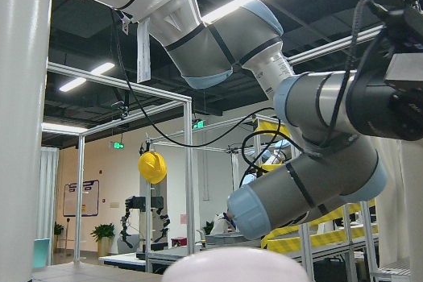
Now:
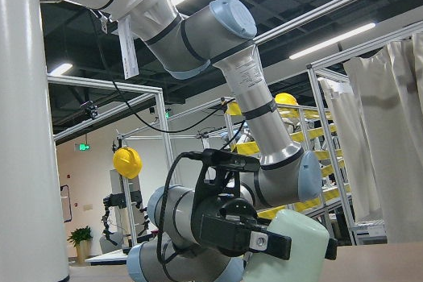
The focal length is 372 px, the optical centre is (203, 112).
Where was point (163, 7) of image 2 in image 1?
[186, 13]
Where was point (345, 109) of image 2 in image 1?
[383, 144]
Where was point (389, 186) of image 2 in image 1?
[421, 234]
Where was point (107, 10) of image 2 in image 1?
[128, 11]
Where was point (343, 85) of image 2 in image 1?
hidden
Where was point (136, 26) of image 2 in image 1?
[156, 30]
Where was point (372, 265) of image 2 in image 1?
out of view
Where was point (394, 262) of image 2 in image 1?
out of view
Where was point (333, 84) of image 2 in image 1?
hidden
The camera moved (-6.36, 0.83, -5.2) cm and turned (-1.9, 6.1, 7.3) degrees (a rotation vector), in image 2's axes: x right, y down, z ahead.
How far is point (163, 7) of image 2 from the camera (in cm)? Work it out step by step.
Same point in image 1: (186, 13)
Lens distortion: small
With the camera's turn undone = (186, 13) rotated by (1.9, -6.1, -7.3) degrees = (132, 4)
Disparity in x = 132 - 163 = -31 px
Pixels from centre = 132 - 203 = -71 px
Depth = (focal length · move right - pixels from centre · move ahead) / disparity = (372 · (-6.36) - (-71) · (-5.2)) / (-31) = (-2365.92 - 369.2) / (-31) = -2735.12 / (-31) = 88.2 cm
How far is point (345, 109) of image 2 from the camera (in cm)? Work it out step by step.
Same point in image 1: (383, 144)
Lens distortion: small
With the camera's turn undone = (383, 144) rotated by (1.9, -6.1, -7.3) degrees = (338, 111)
Disparity in x = 338 - 345 = -7 px, too small to triangulate
Depth ≈ 238.5 cm
